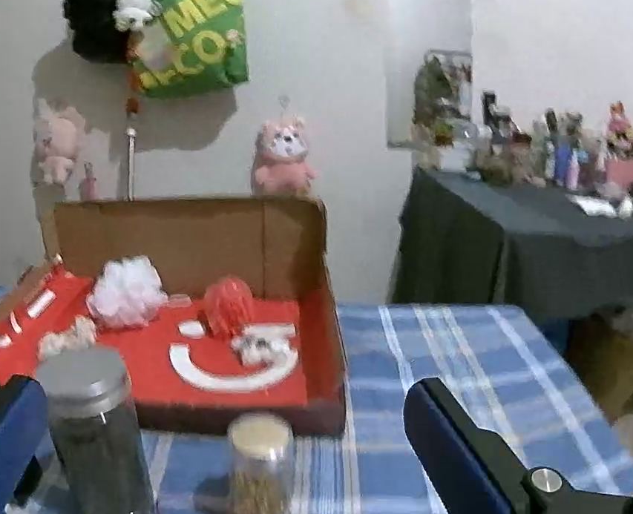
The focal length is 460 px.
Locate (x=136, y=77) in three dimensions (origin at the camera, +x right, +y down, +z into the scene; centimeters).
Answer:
(-49.2, -51.6, 115.9)

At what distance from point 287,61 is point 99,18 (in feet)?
1.919

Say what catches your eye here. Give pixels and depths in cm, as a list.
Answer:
- small white plush toy (257, 348): 46.7 cm
- cork lid (261, 432): 26.6 cm

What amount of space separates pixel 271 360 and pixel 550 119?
1.331 metres

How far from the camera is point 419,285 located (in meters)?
1.368

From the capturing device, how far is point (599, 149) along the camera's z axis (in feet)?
4.243

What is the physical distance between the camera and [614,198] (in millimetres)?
1148

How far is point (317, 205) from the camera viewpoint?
0.547 metres

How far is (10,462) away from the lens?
0.073 metres

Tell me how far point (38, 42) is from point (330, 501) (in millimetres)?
1603

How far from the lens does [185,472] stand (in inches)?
12.45

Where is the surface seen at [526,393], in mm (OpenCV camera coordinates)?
(218, 134, 416)

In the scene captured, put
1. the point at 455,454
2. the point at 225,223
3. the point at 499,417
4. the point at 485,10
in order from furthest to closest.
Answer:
1. the point at 485,10
2. the point at 225,223
3. the point at 499,417
4. the point at 455,454

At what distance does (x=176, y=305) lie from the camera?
1.883ft

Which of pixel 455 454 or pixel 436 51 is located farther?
pixel 436 51

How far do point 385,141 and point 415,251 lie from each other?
1.181ft

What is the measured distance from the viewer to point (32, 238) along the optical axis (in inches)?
57.90

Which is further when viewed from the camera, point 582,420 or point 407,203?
point 407,203
